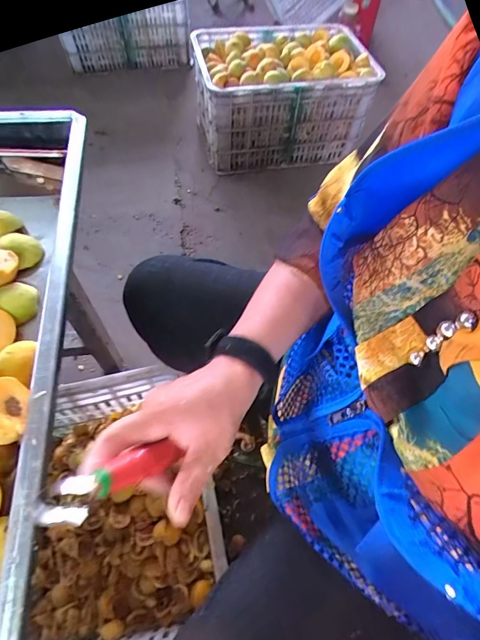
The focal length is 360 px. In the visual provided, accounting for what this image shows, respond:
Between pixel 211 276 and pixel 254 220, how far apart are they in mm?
625

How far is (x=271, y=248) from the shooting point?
3.496ft

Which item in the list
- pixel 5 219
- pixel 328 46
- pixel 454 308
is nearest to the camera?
pixel 454 308

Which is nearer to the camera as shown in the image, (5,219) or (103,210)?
(5,219)

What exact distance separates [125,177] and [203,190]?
0.247 m

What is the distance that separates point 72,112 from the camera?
0.495m

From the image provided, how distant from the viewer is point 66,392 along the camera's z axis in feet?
1.698

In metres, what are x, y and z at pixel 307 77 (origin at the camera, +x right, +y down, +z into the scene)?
(0.181, -0.647, 0.951)

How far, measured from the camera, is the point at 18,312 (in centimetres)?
42.5

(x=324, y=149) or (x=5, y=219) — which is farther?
(x=324, y=149)

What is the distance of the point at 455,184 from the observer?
173 millimetres

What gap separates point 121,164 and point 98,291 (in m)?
0.405

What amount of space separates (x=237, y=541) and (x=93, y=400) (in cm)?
37.9

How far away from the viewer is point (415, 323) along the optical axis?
211 mm

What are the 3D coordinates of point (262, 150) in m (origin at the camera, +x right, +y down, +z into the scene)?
(0.066, -0.505, 1.060)

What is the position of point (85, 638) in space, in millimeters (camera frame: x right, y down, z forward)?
(-216, 445, 498)

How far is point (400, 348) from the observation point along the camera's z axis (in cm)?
21.6

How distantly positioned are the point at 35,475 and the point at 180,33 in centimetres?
130.1

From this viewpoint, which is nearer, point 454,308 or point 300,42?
point 454,308

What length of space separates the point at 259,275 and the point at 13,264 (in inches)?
12.20

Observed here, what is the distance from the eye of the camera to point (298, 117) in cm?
100.4

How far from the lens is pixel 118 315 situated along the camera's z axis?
85.9cm

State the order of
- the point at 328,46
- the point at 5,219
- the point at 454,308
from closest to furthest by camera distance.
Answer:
the point at 454,308 < the point at 5,219 < the point at 328,46
